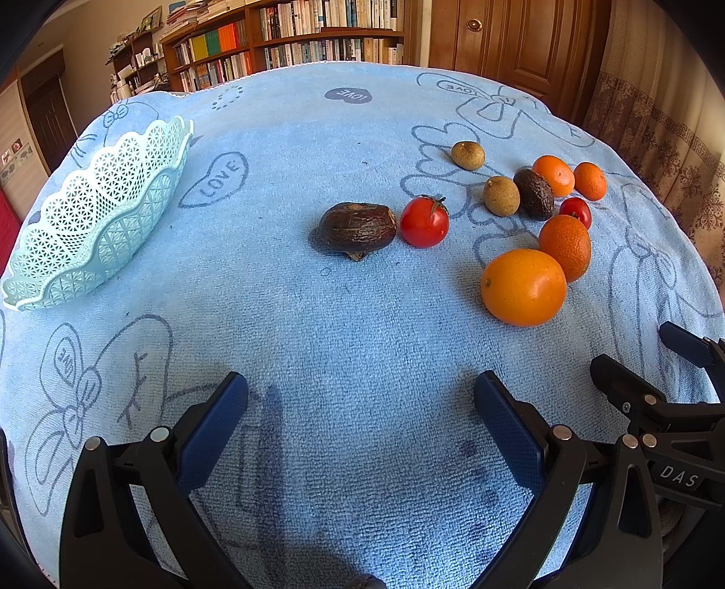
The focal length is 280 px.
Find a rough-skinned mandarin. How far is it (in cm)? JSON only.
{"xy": [566, 247], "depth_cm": 11.9}
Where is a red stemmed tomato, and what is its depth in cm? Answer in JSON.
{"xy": [424, 221], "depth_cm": 13.7}
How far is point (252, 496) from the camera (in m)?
0.080
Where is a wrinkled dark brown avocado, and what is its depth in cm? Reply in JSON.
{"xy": [357, 229], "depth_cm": 12.5}
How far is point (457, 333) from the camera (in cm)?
12.3
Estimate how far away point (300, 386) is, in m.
0.109
